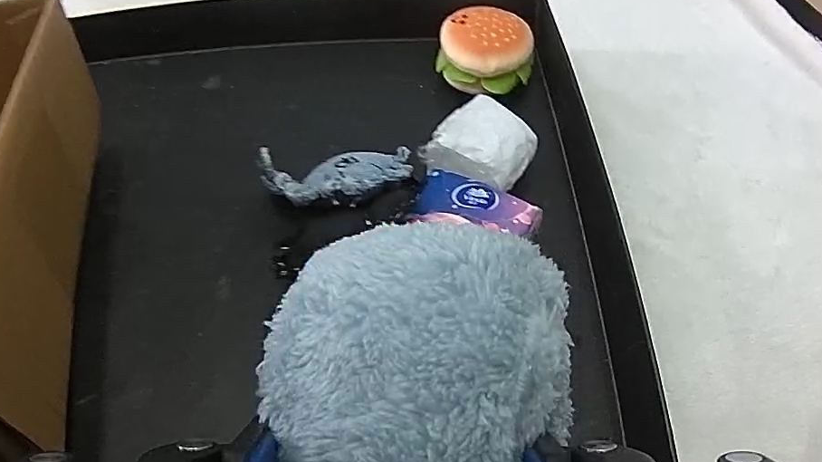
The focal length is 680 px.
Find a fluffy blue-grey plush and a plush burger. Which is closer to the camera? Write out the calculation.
Fluffy blue-grey plush: at (416, 351), depth ≈ 11.0 cm
Plush burger: at (487, 45), depth ≈ 32.0 cm
Compare the depths: 11.0 < 32.0
Answer: fluffy blue-grey plush
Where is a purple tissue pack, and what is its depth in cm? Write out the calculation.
Location: (447, 197)
Edge pixels: (418, 194), (540, 210)
Size in the image = √((540 − 418)² + (210 − 194)²) = 123 px
Actual size ≈ 4.9 cm
Distance from the camera = focal length × actual size ÷ size in the image = 680 × 4.9 ÷ 123 = 27.1 cm
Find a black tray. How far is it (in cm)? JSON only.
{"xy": [311, 78], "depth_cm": 34.7}
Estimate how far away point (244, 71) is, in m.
0.354
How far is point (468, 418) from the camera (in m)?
0.107
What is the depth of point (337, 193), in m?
0.272
